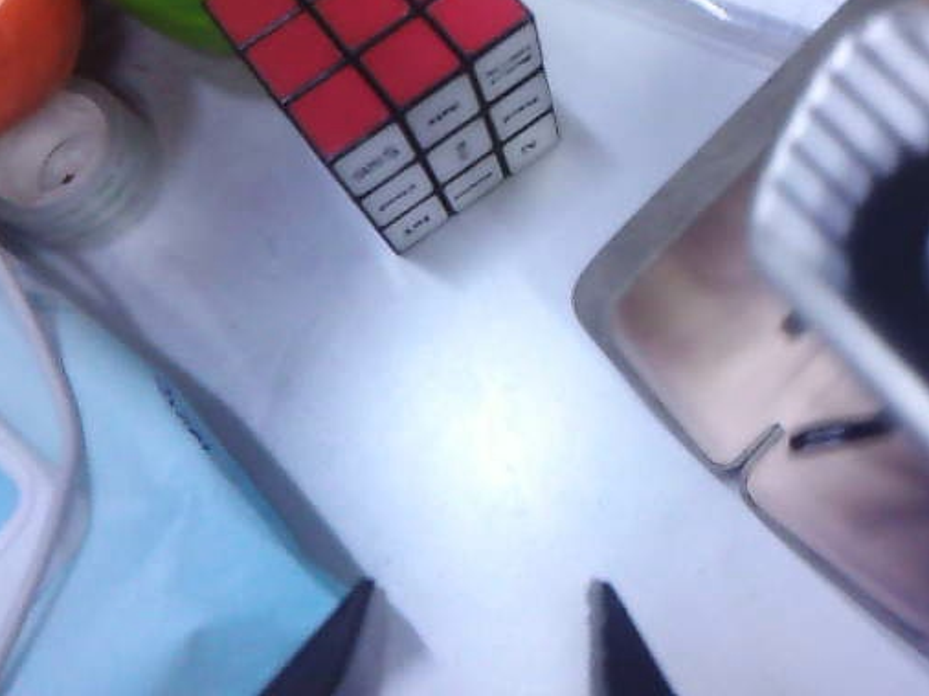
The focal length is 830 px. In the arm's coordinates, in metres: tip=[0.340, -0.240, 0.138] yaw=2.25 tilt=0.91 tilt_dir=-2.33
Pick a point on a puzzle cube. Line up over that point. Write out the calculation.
Puzzle cube: pixel (390, 44)
Spot straight below the gripper: (604, 601)
Error right in the picture ≈ -0.041 m
Error up in the picture ≈ 0.114 m
Picture right, in the arm's axes = (cos(yaw), sin(yaw)) = (cos(2.25), sin(2.25)) = (-0.628, 0.778)
Picture up, in the arm's axes = (-sin(yaw), cos(yaw)) = (-0.778, -0.628)
Move = error right × picture right + error up × picture up = -0.041 × (-0.628, 0.778) + 0.114 × (-0.778, -0.628) = (-0.063, -0.103) m
Target = tip + move = (0.340, -0.240) + (-0.063, -0.103) = (0.277, -0.343) m
Distance to move = √((-0.063)² + (-0.103)²) = 0.121 m
Lined up before moving (within 0.02 m)? 0.121 ≥ 0.02, so no
